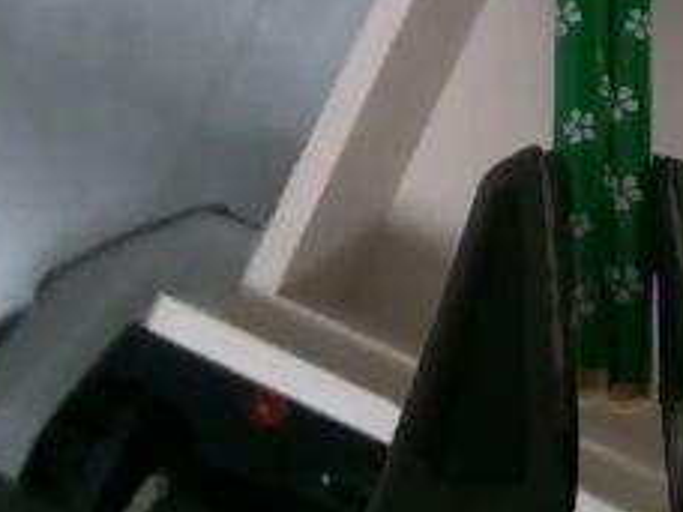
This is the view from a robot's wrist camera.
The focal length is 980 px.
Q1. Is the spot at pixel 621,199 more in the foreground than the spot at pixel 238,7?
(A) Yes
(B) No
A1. A

